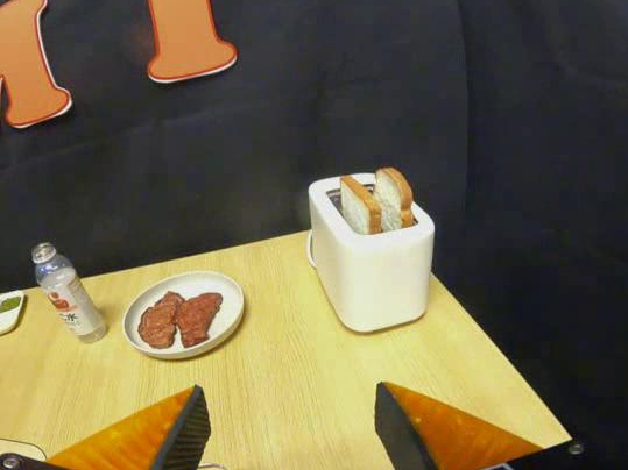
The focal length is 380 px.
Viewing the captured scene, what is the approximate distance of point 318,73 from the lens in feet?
2.106

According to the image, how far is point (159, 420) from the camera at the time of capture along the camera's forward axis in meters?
0.106

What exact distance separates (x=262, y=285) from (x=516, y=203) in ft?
1.723

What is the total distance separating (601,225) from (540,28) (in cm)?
38.5

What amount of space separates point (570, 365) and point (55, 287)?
95.3 cm

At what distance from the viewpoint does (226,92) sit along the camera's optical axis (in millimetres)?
624

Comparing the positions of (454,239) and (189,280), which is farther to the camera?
(454,239)

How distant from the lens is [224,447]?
0.338 metres

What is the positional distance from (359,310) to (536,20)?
609 mm

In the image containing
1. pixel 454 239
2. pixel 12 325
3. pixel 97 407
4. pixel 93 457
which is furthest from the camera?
pixel 454 239

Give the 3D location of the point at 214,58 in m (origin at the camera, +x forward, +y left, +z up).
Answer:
(0.587, 0.172, 0.360)

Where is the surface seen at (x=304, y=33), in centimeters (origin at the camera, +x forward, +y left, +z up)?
(59.3, 0.9, 41.8)

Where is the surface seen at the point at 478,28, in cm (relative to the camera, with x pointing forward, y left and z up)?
(58.2, -33.6, 45.6)

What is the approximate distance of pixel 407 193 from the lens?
413mm

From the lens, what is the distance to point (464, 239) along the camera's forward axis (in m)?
0.877

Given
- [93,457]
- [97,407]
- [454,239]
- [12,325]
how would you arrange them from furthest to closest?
[454,239], [12,325], [97,407], [93,457]

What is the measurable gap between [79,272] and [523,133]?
0.997 meters

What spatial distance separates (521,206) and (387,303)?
1.402 ft

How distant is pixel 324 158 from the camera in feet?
2.417

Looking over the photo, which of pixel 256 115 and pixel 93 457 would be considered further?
pixel 256 115

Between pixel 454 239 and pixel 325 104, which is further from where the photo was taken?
pixel 454 239

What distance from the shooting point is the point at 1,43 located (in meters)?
0.427

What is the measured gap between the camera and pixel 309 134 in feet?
2.304
